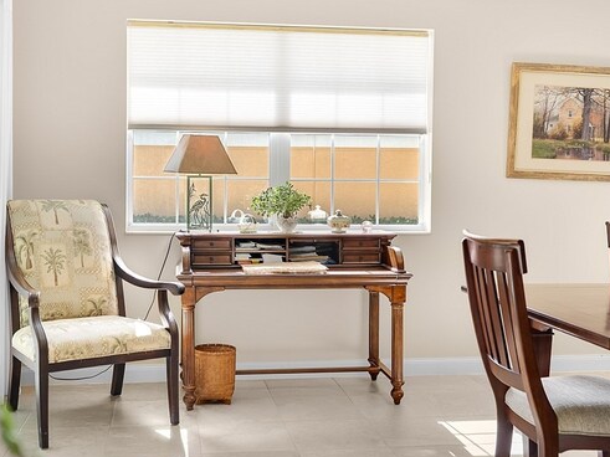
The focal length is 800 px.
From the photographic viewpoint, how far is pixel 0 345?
4.19 meters

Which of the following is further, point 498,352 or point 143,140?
point 143,140

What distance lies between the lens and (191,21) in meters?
4.69

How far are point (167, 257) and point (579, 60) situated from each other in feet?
9.35

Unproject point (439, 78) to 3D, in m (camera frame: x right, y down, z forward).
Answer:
(0.82, -0.92, 4.96)

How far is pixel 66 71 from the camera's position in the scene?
4594 mm

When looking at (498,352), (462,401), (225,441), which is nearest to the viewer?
(498,352)

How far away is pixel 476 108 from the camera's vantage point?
5.01m

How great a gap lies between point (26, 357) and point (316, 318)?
1853mm

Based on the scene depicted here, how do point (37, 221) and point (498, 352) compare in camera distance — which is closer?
point (498, 352)

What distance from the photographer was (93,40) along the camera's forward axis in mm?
4606

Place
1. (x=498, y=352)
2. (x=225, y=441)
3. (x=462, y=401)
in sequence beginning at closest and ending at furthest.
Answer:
(x=498, y=352)
(x=225, y=441)
(x=462, y=401)

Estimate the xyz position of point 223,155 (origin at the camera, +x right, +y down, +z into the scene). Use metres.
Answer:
(-0.44, -0.39, 4.31)

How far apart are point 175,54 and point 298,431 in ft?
7.58

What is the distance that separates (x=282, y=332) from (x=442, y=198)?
4.26 ft

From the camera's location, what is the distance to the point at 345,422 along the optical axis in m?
3.96

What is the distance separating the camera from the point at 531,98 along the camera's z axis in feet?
16.5

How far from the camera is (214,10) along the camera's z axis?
15.4 feet

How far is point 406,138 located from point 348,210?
23.0 inches

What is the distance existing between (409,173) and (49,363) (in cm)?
256

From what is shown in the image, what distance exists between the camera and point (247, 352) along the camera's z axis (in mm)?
4834

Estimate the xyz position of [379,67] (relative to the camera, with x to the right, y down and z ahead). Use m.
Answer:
(0.45, -0.98, 4.91)

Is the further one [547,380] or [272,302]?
[272,302]
